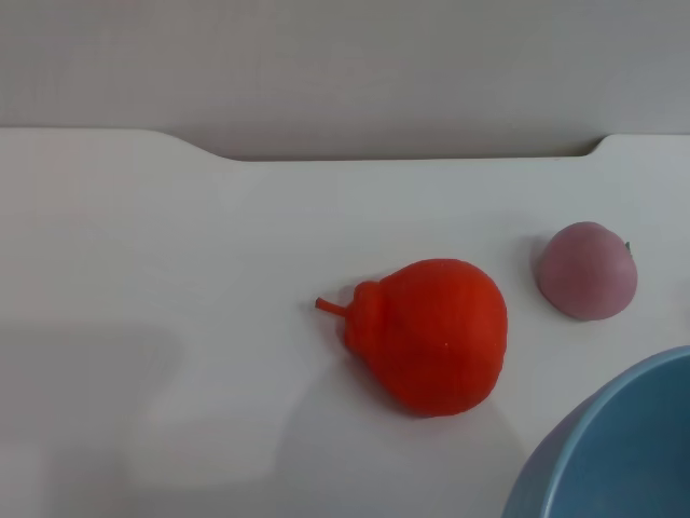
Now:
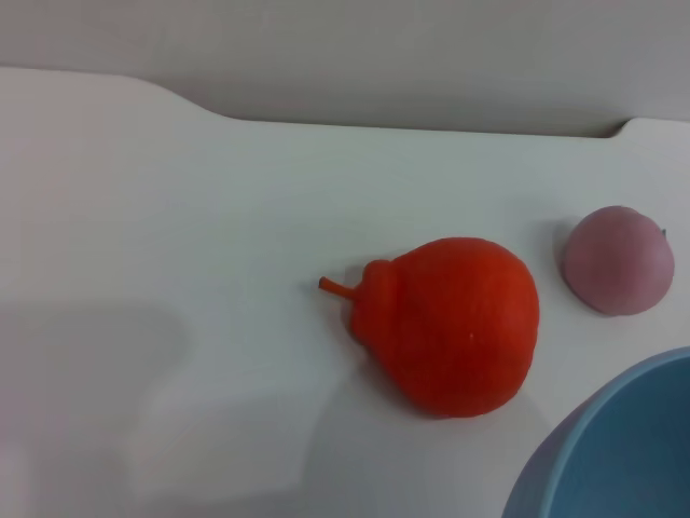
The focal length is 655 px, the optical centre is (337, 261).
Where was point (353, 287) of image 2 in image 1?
[345, 306]
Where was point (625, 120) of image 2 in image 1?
[602, 137]
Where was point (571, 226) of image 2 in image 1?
[546, 240]
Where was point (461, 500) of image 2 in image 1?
[444, 488]
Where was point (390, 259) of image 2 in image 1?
[377, 280]
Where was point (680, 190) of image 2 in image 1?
[653, 201]
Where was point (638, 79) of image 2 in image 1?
[608, 101]
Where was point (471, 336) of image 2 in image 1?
[446, 346]
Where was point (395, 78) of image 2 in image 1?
[380, 115]
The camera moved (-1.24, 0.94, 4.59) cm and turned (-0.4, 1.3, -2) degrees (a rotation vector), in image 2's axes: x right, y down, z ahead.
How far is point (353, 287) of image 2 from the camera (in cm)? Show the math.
In image 1: (345, 306)
Lens distortion: small
Corrected for the turn = (345, 306) rotated by (0.4, -1.3, 2) degrees = (329, 301)
Shift in x = 329 - 353 = -24 px
Pixels from centre = 329 - 337 = -8 px
Depth = (focal length * move right - pixels from centre * move ahead) / shift = (655 * (-1.24) - (-8) * 4.59) / (-24) = (-812.2 - (-36.72)) / (-24) = -775.48 / (-24) = 32.3 cm
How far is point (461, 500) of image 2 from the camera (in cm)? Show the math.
In image 1: (444, 488)
Lens distortion: small
Corrected for the turn = (444, 488) rotated by (0.4, -1.3, 2) degrees = (421, 485)
Shift in x = 421 - 461 = -40 px
Pixels from centre = 421 - 337 = 84 px
Depth = (focal length * move right - pixels from centre * move ahead) / shift = (655 * (-1.24) - 84 * 4.59) / (-40) = (-812.2 - 385.56) / (-40) = -1197.76 / (-40) = 29.9 cm
